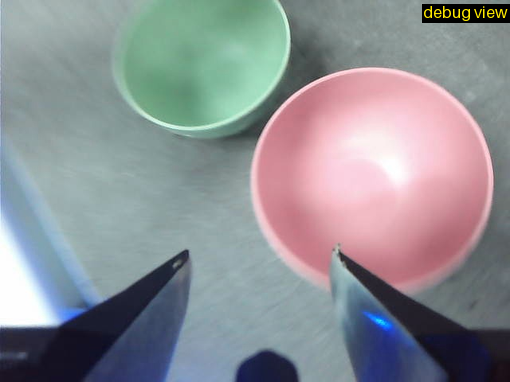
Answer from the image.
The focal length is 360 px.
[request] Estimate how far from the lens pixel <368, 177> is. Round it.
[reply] Approximately 31 centimetres.
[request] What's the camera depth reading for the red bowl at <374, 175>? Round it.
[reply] Approximately 31 centimetres.
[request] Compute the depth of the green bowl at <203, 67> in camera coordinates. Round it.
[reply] Approximately 36 centimetres.
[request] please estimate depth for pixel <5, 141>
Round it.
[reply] Approximately 38 centimetres.
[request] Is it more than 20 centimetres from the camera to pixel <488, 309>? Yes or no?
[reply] Yes.
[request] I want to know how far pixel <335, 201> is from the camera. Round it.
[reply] Approximately 31 centimetres.
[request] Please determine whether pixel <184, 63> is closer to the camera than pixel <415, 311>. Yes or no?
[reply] No.
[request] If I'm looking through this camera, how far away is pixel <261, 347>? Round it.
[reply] Approximately 30 centimetres.
